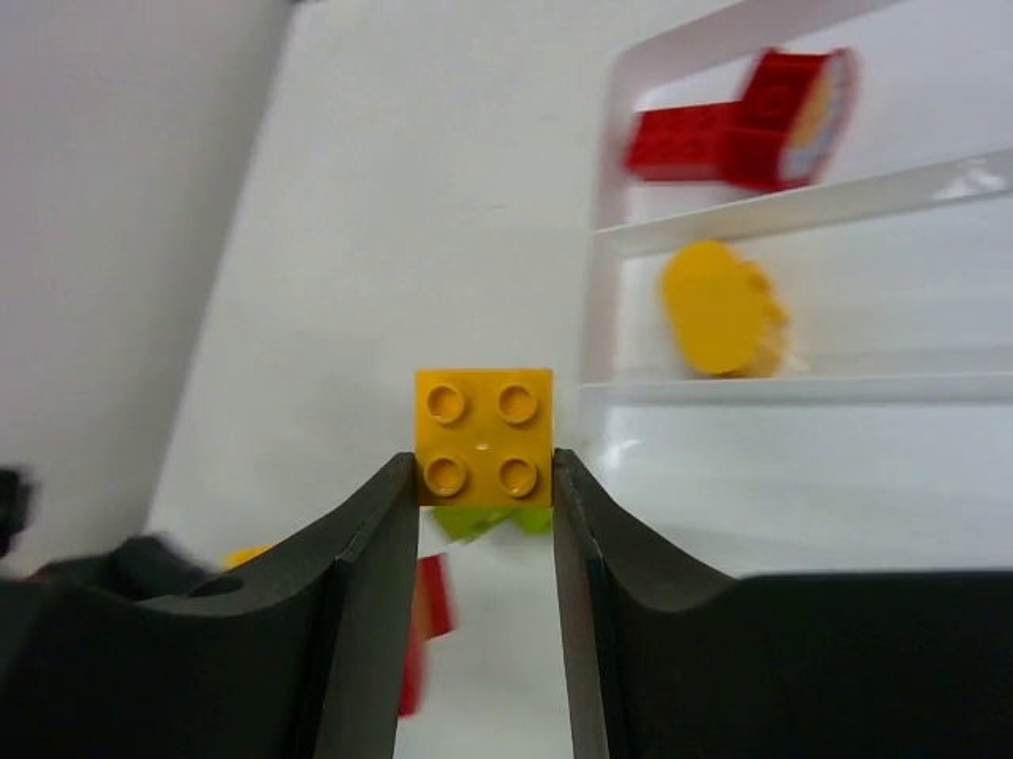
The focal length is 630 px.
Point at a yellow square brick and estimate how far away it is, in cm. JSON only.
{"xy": [483, 419], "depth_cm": 14.2}
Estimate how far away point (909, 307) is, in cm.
24.6
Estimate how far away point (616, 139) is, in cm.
33.6
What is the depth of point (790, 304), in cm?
27.7
